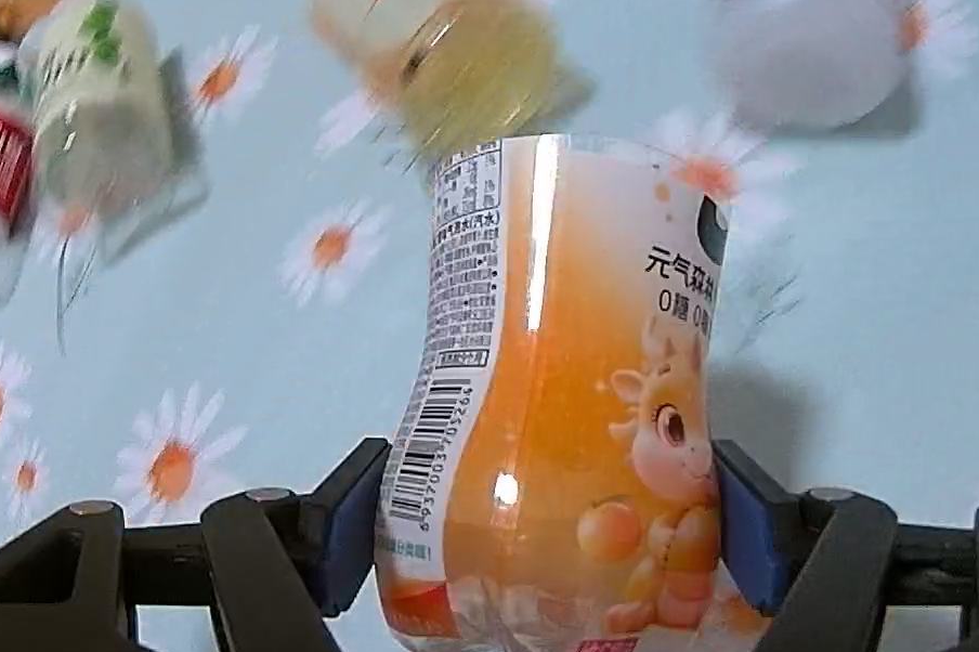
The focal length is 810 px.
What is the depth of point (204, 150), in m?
0.325
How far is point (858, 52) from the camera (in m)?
0.210
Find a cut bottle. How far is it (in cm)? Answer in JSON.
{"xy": [564, 402], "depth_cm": 11.3}
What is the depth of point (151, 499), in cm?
25.8
